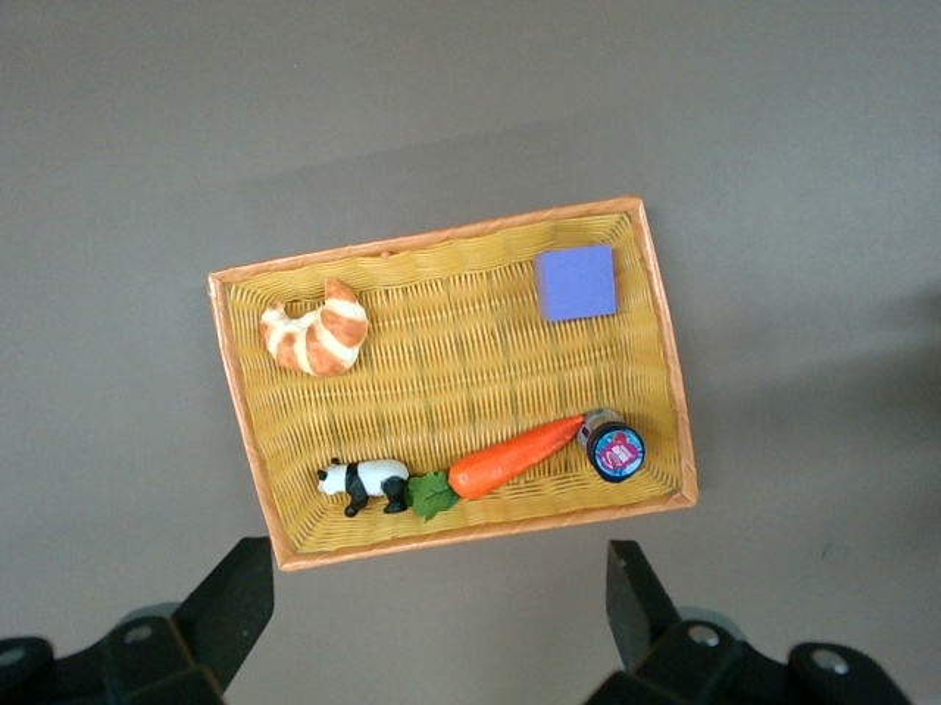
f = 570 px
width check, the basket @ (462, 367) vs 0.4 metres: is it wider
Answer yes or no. no
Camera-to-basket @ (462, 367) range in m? ~0.565 metres
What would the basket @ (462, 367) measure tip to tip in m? ~0.392 metres
